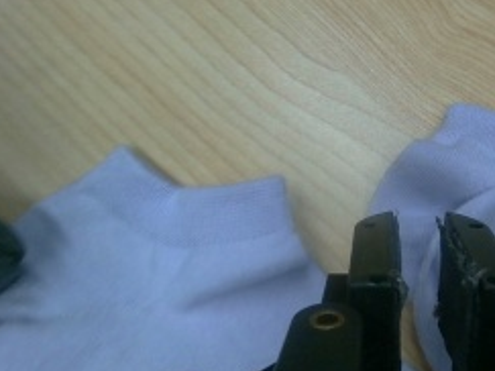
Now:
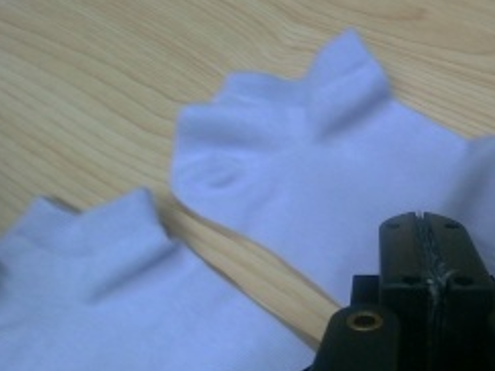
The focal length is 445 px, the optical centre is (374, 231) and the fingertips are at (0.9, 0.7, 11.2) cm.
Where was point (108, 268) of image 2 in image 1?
[217, 274]
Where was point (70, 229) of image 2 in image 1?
[163, 205]
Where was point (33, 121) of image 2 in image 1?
[118, 37]
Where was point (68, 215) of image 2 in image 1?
[162, 184]
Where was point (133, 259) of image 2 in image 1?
[253, 271]
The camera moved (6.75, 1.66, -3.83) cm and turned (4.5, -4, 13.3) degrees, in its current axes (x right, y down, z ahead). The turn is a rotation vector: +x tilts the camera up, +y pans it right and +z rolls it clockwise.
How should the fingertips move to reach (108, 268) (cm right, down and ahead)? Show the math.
In image 1: (217, 274)
Lens distortion: small
Without the rotation = (217, 274) rotated by (-4.5, 4, -13.3) degrees = (267, 339)
Disparity in x = 267 − 108 = 159 px
Pixels from centre = 267 − 374 = -107 px
Depth = (focal length × move right − pixels from centre × move ahead) ÷ disparity = (445 × 6.75 − (-107) × (-3.83)) ÷ 159 = (3003.75 − 409.81) ÷ 159 = 2593.94 ÷ 159 = 16.3 cm
Right of the camera = (x − centre x) × depth ÷ focal length = (108 − 374) × 16.3 ÷ 445 = -9.7 cm
Down from the camera = (y − centre y) × depth ÷ focal length = (268 − 231) × 16.3 ÷ 445 = 1.4 cm
Offset = (right, down, depth) − fingertips = (-9.7, 1.4, 16.3) − (0.9, 0.7, 11.2) = (-10.6, 0.7, 5.1) cm
Is that point where the fingertips would close? no
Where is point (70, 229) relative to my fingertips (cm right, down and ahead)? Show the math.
In image 1: (163, 205)
Lens distortion: small
Without the rotation = (163, 205) rotated by (-4.5, 4, -13.3) degrees = (203, 284)
Disparity in x = 203 − 70 = 133 px
Pixels from centre = 203 − 374 = -171 px
Depth = (focal length × move right − pixels from centre × move ahead) ÷ disparity = (445 × 6.75 − (-171) × (-3.83)) ÷ 133 = (3003.75 − 654.93) ÷ 133 = 2348.82 ÷ 133 = 17.7 cm
Right of the camera ≈ -12.3 cm
Down from the camera ≈ -0.1 cm
Offset = (right, down, depth) − fingertips = (-12.3, -0.1, 17.7) − (0.9, 0.7, 11.2) = (-13.2, -0.8, 6.5) cm
Is that point where the fingertips would close? no
